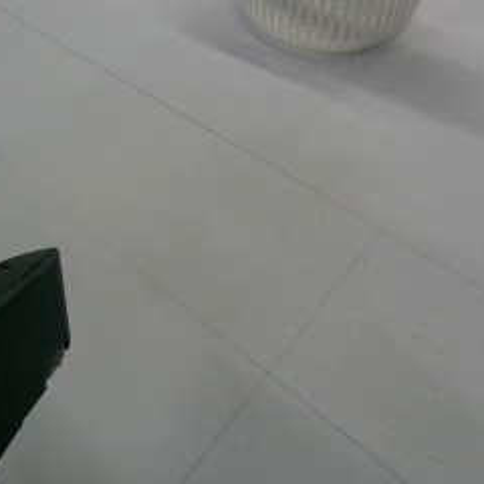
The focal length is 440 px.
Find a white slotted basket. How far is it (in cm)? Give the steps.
Position in the image: (325, 25)
Opposite edges: (257, 26), (404, 26)
Size in the image = 404 - 257 = 147 px
Physical size ≈ 9.5 cm
Distance = focal length · physical size / size in the image = 440 · 9.5 / 147 = 28.4 cm
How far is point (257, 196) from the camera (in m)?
0.239
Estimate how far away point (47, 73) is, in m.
0.302
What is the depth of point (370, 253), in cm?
21.7
